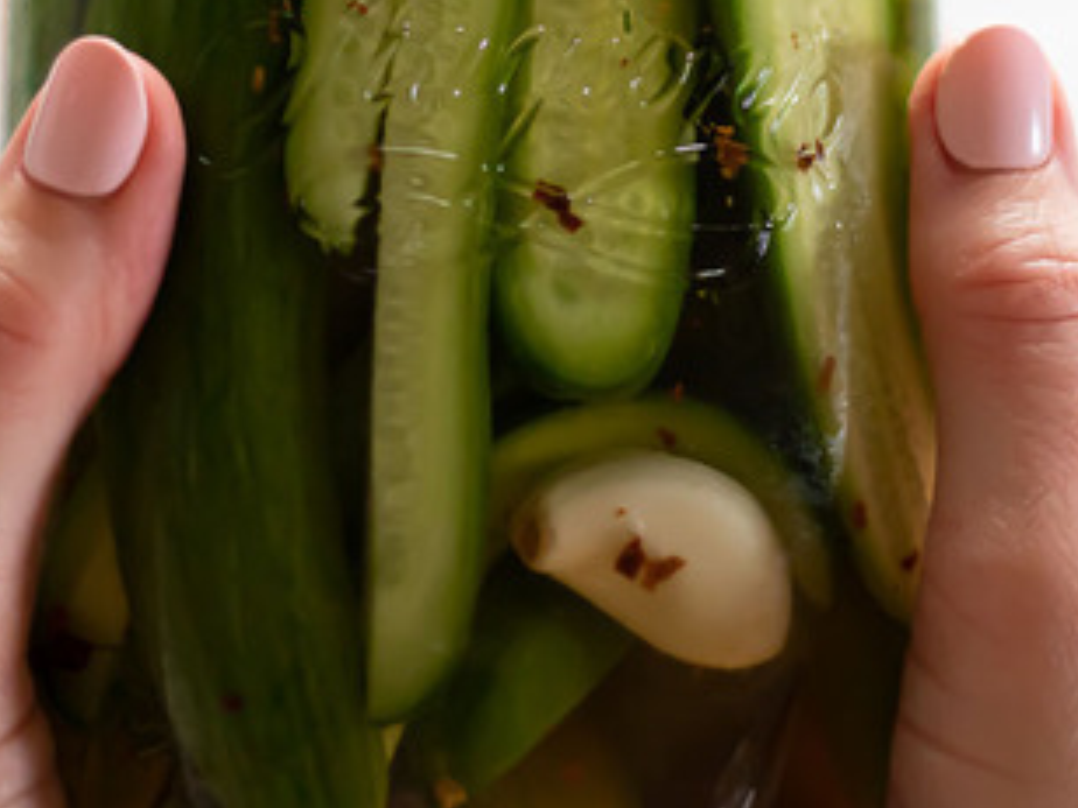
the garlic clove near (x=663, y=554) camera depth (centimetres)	30.0
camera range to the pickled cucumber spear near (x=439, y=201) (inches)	12.0
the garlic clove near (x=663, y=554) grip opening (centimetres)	1.7
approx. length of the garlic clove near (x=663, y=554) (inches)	1.1
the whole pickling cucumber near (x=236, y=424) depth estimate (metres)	0.308
